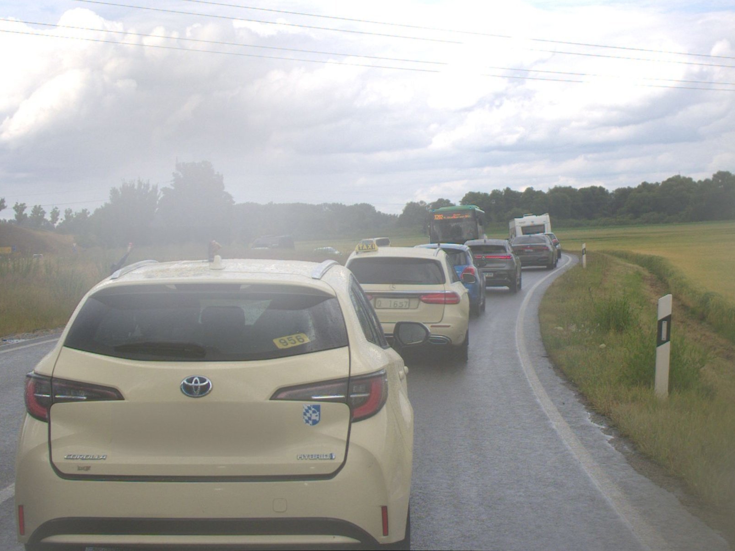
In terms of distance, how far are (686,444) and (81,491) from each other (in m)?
6.09

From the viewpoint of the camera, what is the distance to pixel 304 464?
6194 millimetres

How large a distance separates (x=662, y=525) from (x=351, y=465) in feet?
9.93

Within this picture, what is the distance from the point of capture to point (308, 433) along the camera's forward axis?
6.20m

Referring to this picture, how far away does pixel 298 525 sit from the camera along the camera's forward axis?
6.14m

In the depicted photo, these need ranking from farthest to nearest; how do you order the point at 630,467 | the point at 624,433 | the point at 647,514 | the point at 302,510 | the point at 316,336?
the point at 624,433 > the point at 630,467 > the point at 647,514 > the point at 316,336 > the point at 302,510

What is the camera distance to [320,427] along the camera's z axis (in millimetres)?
6217

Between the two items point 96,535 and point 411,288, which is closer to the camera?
point 96,535

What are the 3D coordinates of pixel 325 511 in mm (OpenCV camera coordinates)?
(-162, 911, 6119)

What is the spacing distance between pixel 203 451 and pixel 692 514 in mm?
3801

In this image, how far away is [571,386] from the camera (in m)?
17.0

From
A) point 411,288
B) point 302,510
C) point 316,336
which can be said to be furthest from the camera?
point 411,288

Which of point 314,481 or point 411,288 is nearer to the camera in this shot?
point 314,481

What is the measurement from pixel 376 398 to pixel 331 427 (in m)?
0.24

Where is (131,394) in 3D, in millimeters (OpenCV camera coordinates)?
(-931, 468, 6214)

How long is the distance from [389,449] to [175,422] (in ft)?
2.82

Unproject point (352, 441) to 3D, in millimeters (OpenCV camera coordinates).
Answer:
(-61, 657, 6251)

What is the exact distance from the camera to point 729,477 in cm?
994

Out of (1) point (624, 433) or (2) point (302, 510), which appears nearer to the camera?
(2) point (302, 510)

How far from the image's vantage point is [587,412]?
14691 millimetres

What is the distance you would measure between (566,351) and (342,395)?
49.9 feet

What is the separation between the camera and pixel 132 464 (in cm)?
621

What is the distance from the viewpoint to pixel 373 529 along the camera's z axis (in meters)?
6.25
